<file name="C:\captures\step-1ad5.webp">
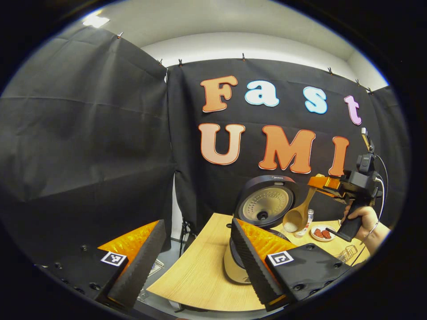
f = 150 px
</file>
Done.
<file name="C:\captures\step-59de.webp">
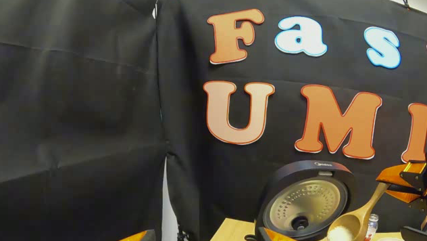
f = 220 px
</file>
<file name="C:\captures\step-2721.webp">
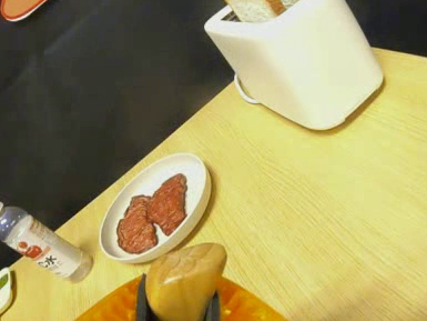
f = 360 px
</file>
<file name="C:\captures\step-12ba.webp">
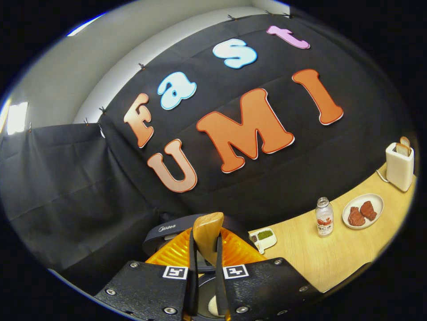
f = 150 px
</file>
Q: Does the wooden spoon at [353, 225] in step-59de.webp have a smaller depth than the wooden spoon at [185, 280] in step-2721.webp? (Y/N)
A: N
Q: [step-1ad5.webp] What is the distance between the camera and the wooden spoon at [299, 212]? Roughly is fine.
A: about 0.32 m
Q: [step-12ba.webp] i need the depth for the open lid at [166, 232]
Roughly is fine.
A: about 0.19 m
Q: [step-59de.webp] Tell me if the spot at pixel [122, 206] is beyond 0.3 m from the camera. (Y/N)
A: Y
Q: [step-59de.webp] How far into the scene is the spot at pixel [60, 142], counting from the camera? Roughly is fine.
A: about 0.51 m
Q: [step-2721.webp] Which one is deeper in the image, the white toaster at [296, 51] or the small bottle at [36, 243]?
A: the small bottle
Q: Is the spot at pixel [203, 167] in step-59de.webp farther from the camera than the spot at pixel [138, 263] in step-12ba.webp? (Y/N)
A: Y
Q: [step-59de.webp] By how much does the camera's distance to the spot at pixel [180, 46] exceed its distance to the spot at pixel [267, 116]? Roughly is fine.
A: about 0.15 m
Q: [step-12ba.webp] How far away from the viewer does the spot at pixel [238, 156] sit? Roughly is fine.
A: about 0.63 m
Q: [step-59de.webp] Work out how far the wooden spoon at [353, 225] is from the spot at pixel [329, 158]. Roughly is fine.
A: about 0.55 m
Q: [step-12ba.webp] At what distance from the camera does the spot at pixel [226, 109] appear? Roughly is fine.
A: about 0.60 m
